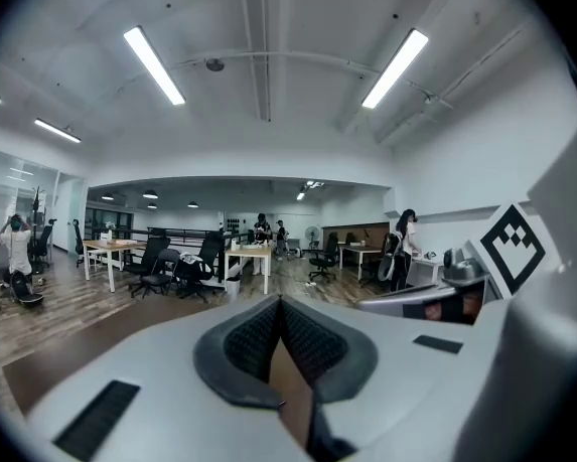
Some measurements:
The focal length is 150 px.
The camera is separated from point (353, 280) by 3.3 m.
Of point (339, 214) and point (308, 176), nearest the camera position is point (308, 176).
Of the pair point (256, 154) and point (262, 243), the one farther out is point (262, 243).
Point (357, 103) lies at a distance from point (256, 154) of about 2.0 m.
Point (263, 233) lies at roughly 3.5 m from the camera.
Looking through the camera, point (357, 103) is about 1.9 m away.
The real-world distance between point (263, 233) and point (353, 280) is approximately 2.4 m.
